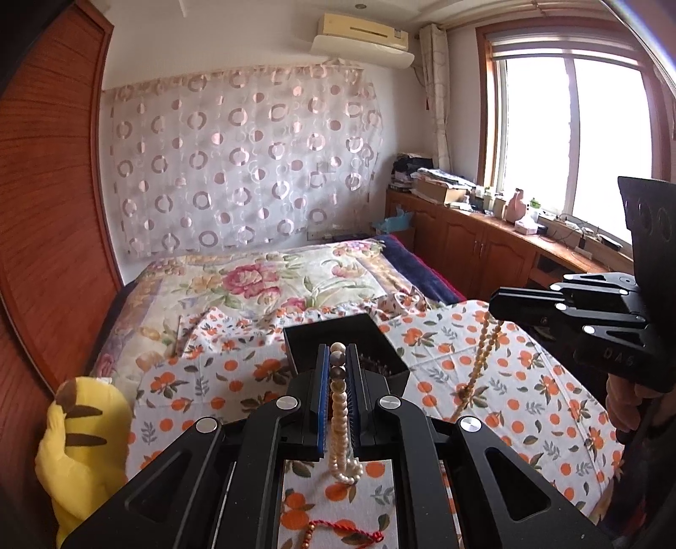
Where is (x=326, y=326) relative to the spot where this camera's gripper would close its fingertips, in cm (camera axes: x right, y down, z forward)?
(-1.6, 2.1, 24.0)

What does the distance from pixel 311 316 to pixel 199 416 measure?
25.85 inches

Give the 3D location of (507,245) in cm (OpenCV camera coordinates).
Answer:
(96.8, -23.7, 124.1)

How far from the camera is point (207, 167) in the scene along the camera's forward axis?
5.395 feet

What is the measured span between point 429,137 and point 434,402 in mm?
2390

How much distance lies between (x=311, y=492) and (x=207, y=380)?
21.4 cm

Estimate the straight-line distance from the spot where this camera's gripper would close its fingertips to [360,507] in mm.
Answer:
193

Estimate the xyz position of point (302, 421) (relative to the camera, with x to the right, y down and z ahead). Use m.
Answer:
(-0.011, 0.042, 0.073)

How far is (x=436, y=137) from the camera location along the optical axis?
1847mm

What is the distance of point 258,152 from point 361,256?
1.19 metres

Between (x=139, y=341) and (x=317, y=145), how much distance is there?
1.87 m

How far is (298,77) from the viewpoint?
1.53 metres

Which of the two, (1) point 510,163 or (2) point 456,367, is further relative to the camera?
(1) point 510,163

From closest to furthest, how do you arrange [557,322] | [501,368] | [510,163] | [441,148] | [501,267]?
[557,322], [501,368], [501,267], [510,163], [441,148]

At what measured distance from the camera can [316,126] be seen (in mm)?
1789

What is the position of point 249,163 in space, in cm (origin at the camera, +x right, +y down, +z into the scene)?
(-67.6, -95.4, 176.1)

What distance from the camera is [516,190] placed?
1296 millimetres

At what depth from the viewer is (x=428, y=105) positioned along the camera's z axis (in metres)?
1.85

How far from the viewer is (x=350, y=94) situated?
5.664 ft

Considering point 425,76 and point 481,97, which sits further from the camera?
point 425,76

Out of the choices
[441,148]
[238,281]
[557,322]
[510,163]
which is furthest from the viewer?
[441,148]

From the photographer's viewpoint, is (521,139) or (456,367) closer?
(456,367)

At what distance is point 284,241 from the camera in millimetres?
2173

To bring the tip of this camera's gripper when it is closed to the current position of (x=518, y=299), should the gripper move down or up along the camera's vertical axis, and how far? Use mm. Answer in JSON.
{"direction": "up", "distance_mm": 28}

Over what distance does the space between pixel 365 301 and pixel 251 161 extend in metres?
1.49

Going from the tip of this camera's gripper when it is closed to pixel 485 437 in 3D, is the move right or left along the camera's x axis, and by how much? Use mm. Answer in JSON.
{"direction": "right", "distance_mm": 43}

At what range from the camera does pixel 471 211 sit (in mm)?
1590
